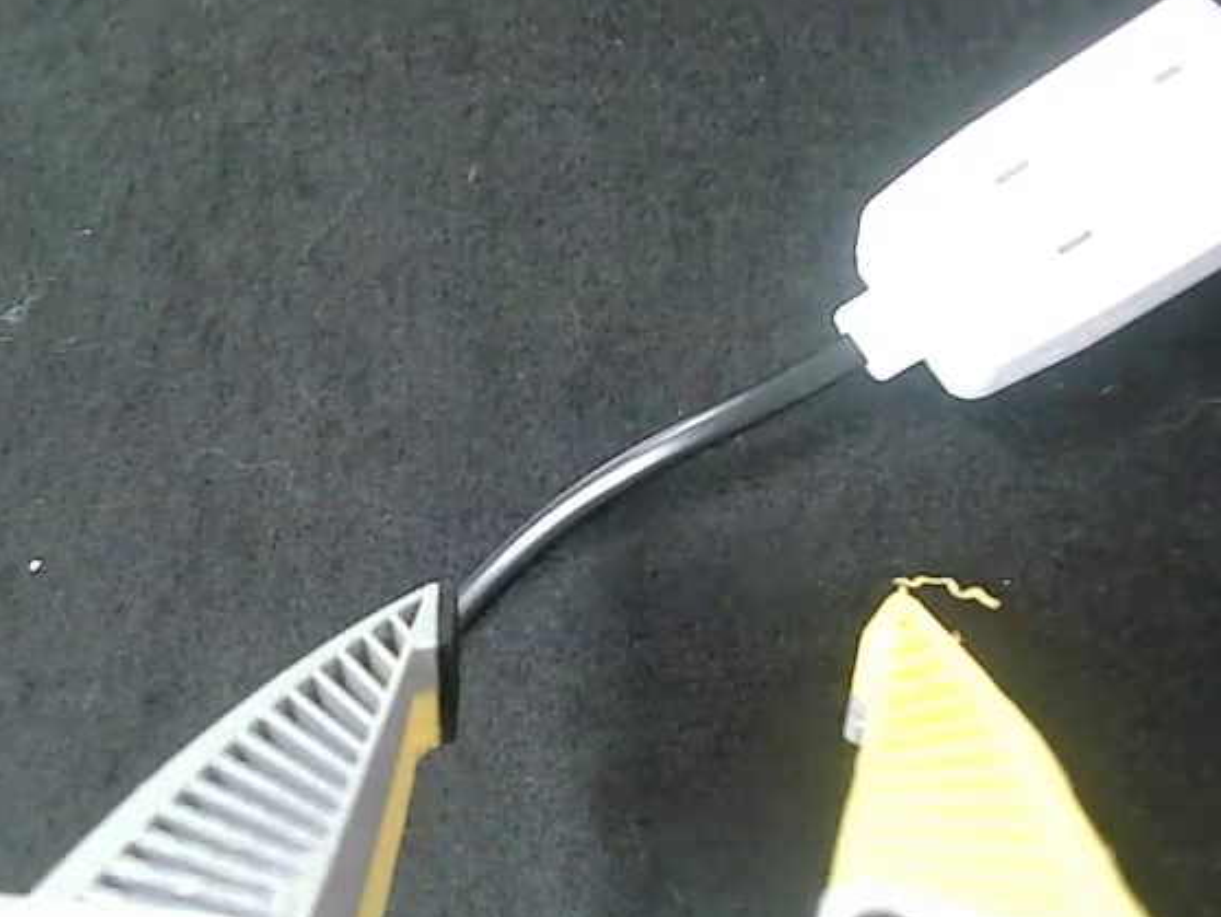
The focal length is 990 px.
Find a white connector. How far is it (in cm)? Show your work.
Location: (1053, 222)
Opposite edges: (993, 111), (1126, 322)
Size in pixels = √((1126 - 993)² + (322 - 111)²) = 249 px
True size ≈ 3.1 cm
Depth = focal length · true size / size in pixels = 990 · 3.1 / 249 = 12.3 cm
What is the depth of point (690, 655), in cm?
14.3
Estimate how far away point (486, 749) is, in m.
0.149
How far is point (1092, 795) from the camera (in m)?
0.125
